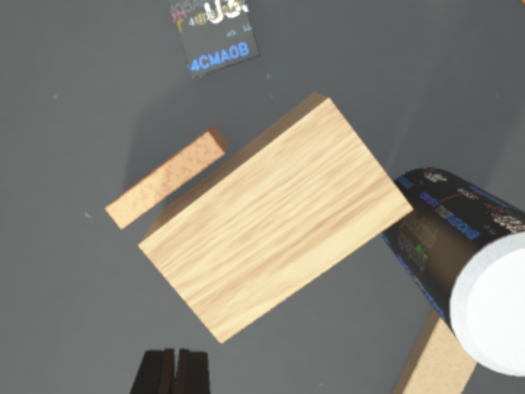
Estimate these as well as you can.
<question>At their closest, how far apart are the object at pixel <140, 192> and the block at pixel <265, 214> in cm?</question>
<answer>0.6</answer>
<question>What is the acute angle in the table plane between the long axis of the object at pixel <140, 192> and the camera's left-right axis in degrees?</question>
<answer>36</answer>
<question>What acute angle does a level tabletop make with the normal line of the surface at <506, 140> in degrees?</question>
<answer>90</answer>
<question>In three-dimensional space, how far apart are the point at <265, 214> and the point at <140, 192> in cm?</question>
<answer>7.1</answer>
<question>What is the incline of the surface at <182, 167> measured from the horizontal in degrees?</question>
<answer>0</answer>
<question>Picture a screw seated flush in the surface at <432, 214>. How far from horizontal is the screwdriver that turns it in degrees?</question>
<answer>0</answer>
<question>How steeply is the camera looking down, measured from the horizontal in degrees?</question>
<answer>77</answer>
